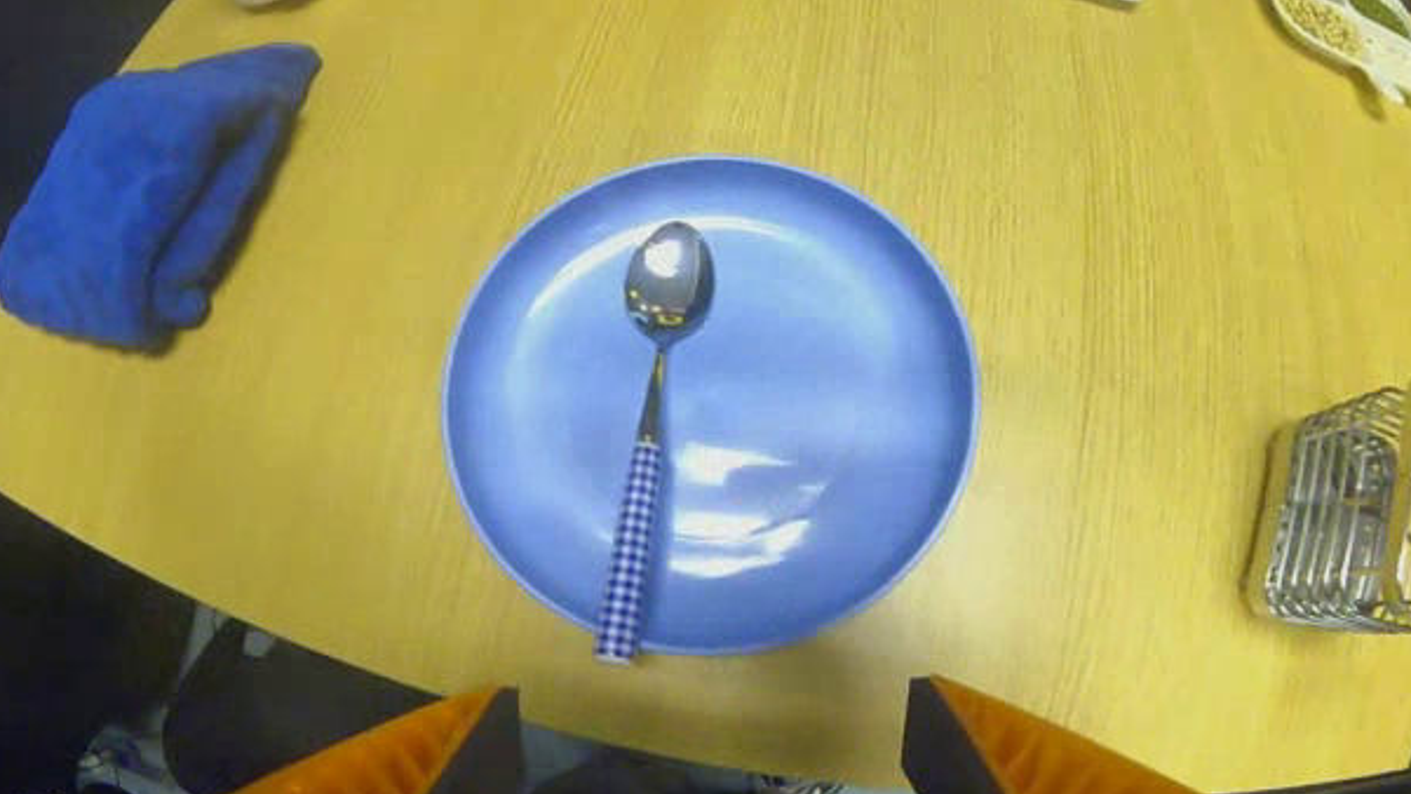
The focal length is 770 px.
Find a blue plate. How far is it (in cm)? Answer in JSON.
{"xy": [820, 374], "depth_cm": 30.1}
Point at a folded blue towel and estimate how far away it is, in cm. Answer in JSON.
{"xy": [153, 193], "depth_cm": 28.3}
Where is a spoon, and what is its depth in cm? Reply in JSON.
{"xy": [651, 421], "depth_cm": 29.8}
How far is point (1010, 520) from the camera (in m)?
0.29
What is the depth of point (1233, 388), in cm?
28.8
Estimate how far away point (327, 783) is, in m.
0.09
